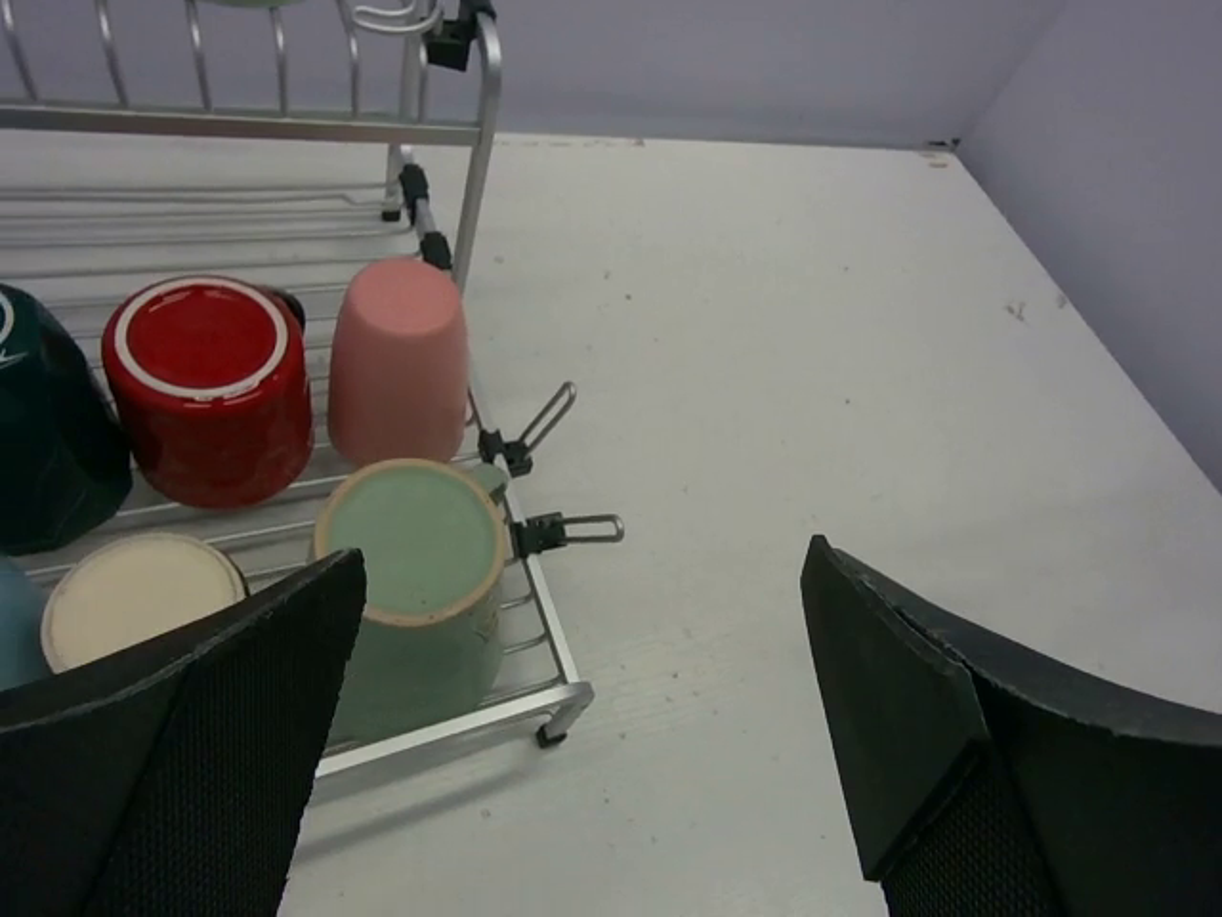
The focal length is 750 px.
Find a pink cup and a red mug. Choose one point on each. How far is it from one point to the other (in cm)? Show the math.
Pink cup: at (398, 360), depth ~ 34.8 cm
Red mug: at (207, 383), depth ~ 32.1 cm
Offset in the image plane ~ 7.7 cm
Depth offset = 34.8 - 32.1 = 2.7 cm
Distance = sqrt(offset in the image plane**2 + depth offset**2) = sqrt(7.7**2 + 2.7**2) = 8.2 cm
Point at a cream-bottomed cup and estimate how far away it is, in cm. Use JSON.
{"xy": [138, 597], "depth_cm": 26.7}
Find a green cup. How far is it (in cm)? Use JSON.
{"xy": [411, 574], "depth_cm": 27.7}
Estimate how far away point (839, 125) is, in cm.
87.0
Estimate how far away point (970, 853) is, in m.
0.057
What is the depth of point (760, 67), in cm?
76.3
